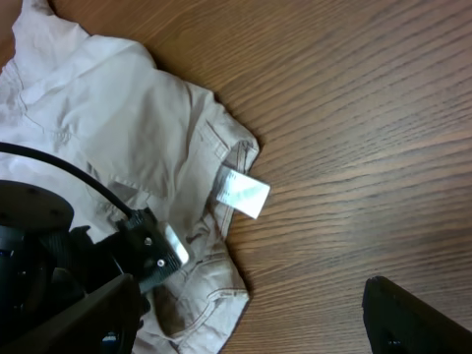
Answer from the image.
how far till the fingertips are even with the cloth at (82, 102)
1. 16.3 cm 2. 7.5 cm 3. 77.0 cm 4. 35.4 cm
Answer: 4
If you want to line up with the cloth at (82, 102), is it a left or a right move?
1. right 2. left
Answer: 2
